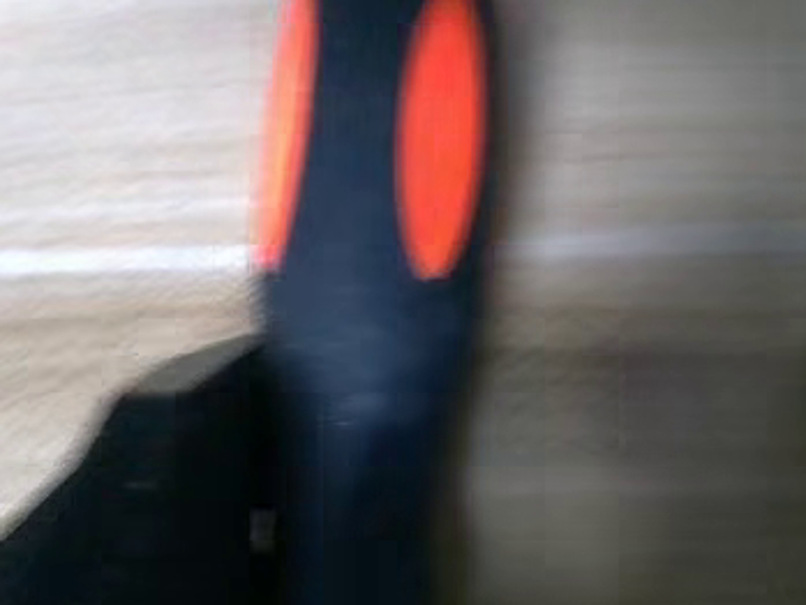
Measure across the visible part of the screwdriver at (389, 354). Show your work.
Actual span ~ 2.1 cm
Edge pixels: (262, 346), (467, 360)
Span in the image = sqrt((467 - 262)**2 + (360 - 346)**2) = 205 px
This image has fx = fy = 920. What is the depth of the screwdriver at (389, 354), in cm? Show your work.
Depth = focal length * actual span / span in the image = 920 * 2.1 / 205 = 9.4 cm
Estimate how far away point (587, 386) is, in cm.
10.5
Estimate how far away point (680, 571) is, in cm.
9.8
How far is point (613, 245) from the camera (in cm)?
11.0
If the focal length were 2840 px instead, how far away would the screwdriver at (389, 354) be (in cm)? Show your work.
Depth = focal length * actual span / span in the image = 2840 * 2.1 / 205 = 29.1 cm
